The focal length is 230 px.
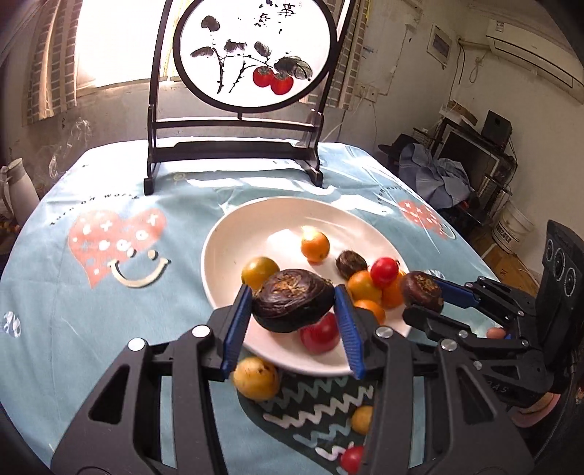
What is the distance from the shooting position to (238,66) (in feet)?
1.05

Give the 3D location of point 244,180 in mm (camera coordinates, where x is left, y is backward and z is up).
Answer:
(89, -404, 96)

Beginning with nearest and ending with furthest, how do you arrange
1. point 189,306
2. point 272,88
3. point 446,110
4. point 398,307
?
point 189,306 → point 398,307 → point 272,88 → point 446,110

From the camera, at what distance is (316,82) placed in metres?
0.36

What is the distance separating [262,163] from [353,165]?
10.37 inches

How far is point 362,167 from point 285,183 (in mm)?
277

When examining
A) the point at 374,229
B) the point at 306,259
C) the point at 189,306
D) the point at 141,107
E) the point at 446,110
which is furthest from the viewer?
the point at 446,110

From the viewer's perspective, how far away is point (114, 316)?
16.2cm

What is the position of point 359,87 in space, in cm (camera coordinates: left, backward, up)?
(-37.6, -102.3, 80.5)

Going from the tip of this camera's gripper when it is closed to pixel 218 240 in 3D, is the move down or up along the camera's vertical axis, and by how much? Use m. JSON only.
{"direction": "up", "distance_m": 0.024}

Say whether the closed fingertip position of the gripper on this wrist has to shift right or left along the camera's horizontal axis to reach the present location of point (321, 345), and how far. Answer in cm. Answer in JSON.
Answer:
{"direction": "right", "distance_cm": 2.6}

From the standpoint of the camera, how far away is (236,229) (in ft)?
0.91

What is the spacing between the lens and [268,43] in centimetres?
29.8

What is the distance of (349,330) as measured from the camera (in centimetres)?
8.9

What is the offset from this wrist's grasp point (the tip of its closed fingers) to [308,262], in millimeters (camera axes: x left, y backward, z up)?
(-22, -154, -5)

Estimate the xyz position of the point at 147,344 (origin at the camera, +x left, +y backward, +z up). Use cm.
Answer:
(5.6, -6.5, -4.3)

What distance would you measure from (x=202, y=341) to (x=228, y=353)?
1.1cm

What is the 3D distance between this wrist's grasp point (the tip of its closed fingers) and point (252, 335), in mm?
83

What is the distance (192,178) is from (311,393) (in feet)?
1.26

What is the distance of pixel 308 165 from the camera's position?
1.620 feet

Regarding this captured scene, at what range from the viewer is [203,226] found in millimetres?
296

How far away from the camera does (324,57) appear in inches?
12.91

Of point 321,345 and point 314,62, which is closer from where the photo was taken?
point 321,345

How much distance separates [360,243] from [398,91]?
4.297ft

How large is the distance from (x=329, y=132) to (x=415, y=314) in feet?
3.68

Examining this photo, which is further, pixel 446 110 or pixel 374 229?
pixel 446 110

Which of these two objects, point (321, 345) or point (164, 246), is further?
point (164, 246)
